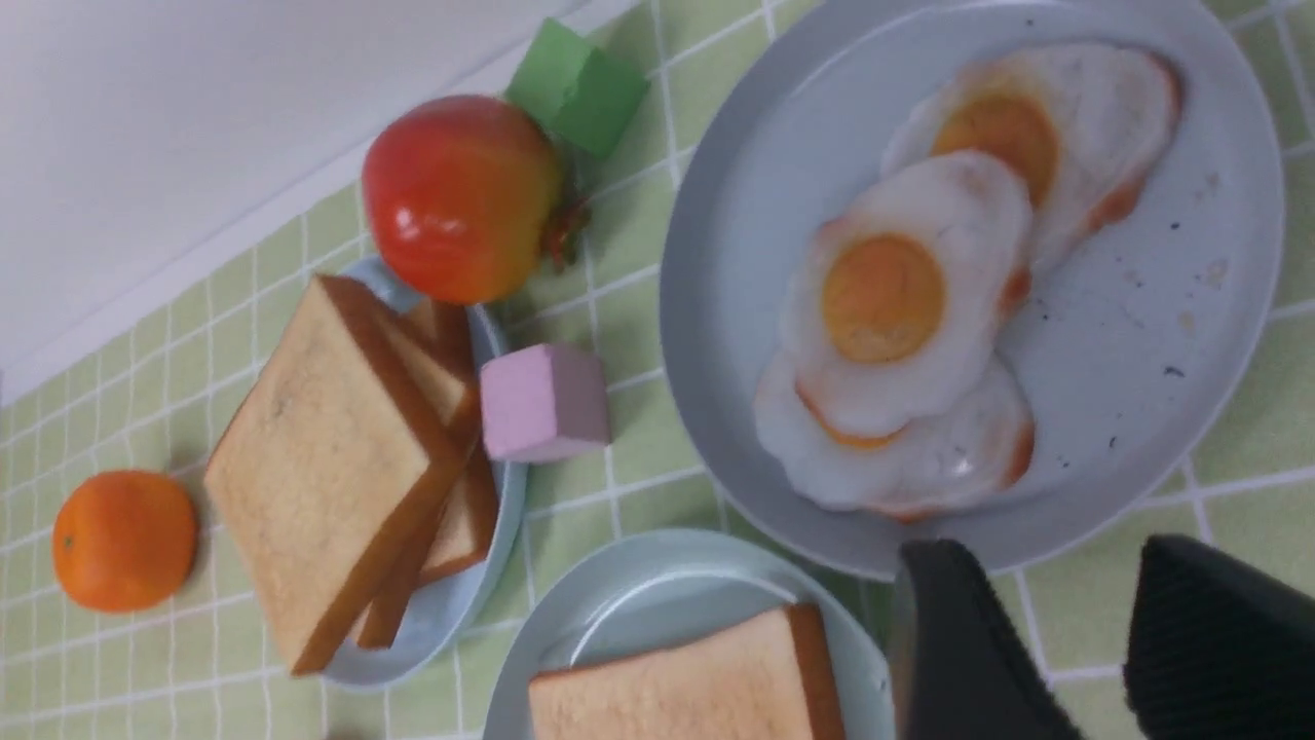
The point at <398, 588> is 0.027 meters above the table.
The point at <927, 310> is 0.019 meters above the table.
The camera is 0.273 meters above the table.
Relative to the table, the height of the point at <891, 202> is 0.016 meters.
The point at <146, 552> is 0.033 meters above the table.
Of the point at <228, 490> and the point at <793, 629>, the point at <793, 629> is lower.
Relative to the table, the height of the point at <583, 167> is 0.000 meters.
